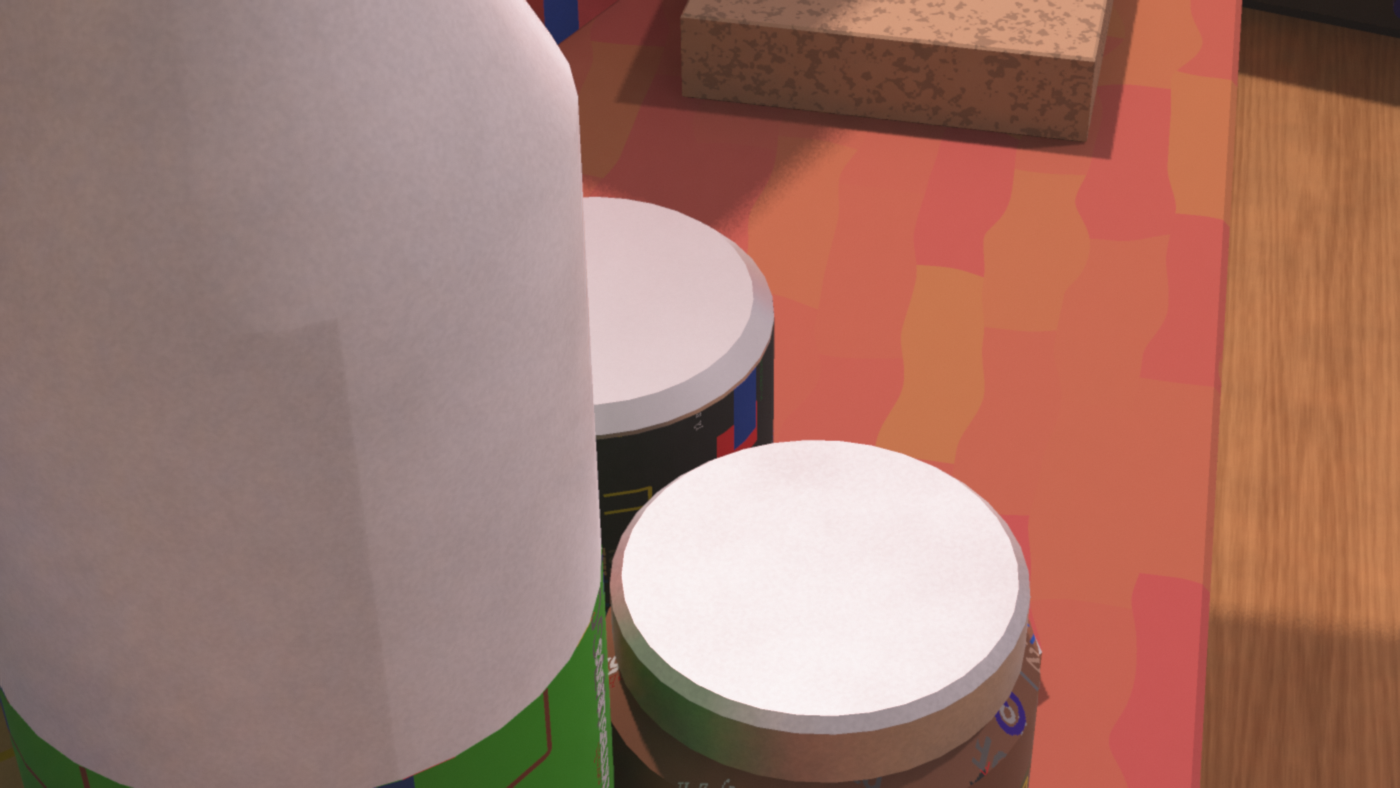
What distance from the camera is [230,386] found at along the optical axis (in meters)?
0.28

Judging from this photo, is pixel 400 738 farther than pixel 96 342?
Yes

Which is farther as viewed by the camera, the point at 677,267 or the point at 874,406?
the point at 874,406

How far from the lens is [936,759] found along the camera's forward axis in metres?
0.39

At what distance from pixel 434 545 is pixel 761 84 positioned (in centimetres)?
43.6

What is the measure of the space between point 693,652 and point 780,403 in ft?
0.79

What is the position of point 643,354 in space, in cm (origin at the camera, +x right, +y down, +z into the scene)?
(-1.1, -0.7, 46.7)

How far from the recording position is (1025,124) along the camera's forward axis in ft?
2.35

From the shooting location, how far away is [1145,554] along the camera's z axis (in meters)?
0.58

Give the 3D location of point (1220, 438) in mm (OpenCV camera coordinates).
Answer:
(389, 33, 1861)

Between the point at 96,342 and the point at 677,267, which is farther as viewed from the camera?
the point at 677,267

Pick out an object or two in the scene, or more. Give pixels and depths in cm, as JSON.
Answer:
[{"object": "jar", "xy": [820, 628], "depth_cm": 39.5}]

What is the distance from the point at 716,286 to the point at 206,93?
0.725ft

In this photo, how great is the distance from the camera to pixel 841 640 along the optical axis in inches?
15.46

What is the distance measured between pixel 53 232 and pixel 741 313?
217 millimetres

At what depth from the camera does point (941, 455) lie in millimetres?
611

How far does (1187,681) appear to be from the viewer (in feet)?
1.81

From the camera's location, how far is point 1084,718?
544 millimetres
